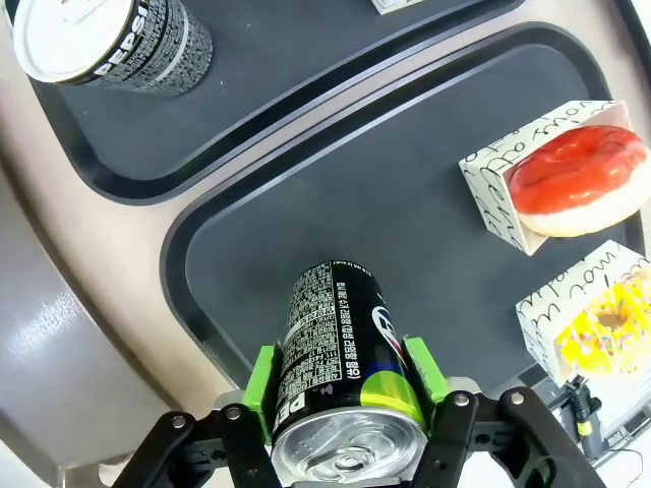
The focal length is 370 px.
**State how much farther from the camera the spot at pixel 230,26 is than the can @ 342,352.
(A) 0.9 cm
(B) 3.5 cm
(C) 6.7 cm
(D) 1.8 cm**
(C) 6.7 cm

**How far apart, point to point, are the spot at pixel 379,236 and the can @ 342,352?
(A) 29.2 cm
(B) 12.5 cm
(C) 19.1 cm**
(B) 12.5 cm

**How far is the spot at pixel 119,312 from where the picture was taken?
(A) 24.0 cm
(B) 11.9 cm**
(A) 24.0 cm

